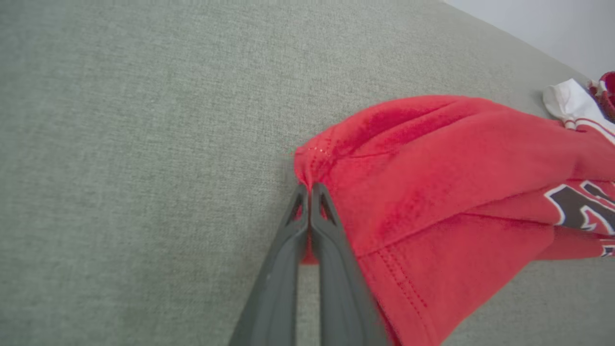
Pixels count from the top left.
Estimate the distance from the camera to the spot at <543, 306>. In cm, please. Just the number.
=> 13.9
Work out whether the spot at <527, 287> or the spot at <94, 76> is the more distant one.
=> spot at <527, 287>
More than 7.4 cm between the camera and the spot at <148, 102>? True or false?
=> True
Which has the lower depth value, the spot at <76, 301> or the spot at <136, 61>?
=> spot at <76, 301>
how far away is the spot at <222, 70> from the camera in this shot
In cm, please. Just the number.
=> 12.7
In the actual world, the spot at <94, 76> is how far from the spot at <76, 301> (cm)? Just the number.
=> 9.8
